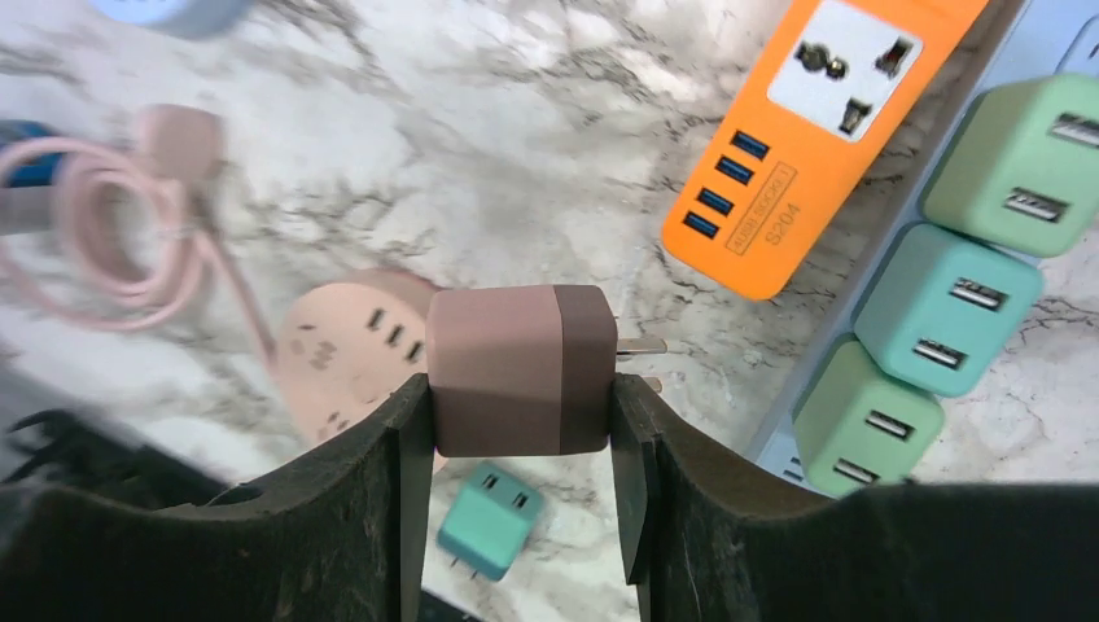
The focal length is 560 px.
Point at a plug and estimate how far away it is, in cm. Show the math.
Location: (951, 297)
Opposite edges: (902, 380), (982, 245)
Span in the image = sqrt((982 - 902)^2 + (380 - 245)^2) = 157 px
Physical span ≈ 4.0 cm
Depth = focal length * physical span / span in the image = 560 * 4.0 / 157 = 14.3 cm
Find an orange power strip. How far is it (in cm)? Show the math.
Location: (857, 52)
Opposite edges: (752, 71), (873, 158)
Span in the image = sqrt((873 - 752)^2 + (158 - 71)^2) = 149 px
Physical span ≈ 4.8 cm
Depth = focal length * physical span / span in the image = 560 * 4.8 / 149 = 18.0 cm
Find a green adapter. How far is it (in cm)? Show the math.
Location: (867, 420)
Opposite edges: (808, 393), (911, 468)
Span in the image = sqrt((911 - 808)^2 + (468 - 393)^2) = 127 px
Physical span ≈ 3.8 cm
Depth = focal length * physical span / span in the image = 560 * 3.8 / 127 = 16.8 cm
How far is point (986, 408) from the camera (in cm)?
21.6
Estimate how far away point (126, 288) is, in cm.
32.3
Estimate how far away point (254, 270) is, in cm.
31.2
